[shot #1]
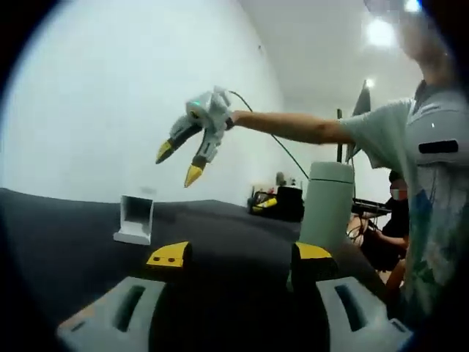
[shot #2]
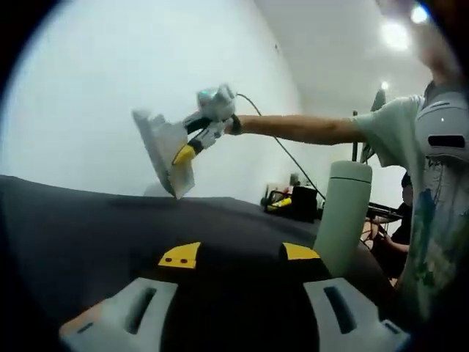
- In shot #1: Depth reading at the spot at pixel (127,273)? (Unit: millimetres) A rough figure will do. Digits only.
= 119
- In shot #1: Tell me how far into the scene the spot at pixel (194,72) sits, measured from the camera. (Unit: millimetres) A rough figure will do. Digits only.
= 597
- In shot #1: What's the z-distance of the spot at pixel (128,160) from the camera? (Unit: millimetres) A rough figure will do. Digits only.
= 418
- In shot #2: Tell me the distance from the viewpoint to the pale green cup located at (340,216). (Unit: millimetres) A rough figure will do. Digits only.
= 135
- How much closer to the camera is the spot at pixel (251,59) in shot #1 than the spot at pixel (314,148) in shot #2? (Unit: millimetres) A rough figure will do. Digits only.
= 1086
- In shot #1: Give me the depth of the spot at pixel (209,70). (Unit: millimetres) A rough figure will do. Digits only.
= 686
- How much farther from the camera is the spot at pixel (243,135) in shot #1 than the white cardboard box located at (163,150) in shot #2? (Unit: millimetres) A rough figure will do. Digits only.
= 861
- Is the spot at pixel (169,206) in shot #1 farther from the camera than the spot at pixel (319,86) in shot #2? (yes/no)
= no
